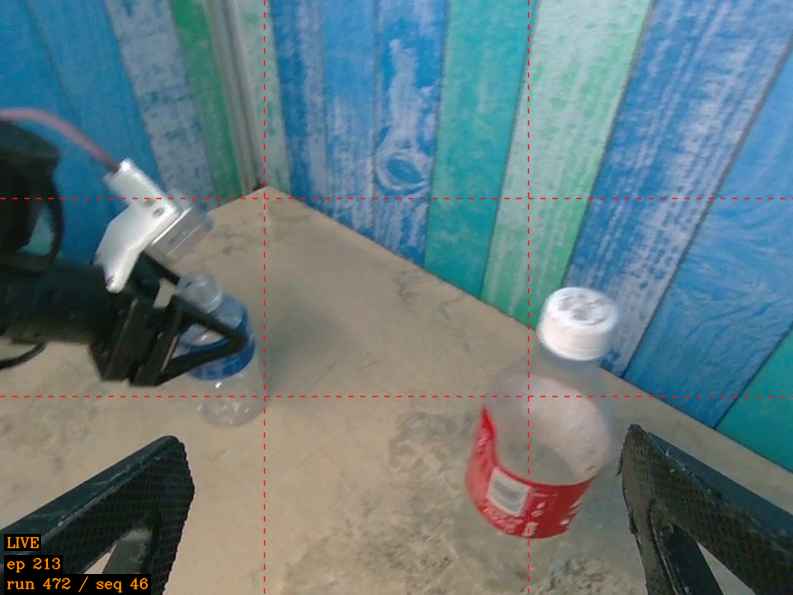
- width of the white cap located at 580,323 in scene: 2.9 centimetres
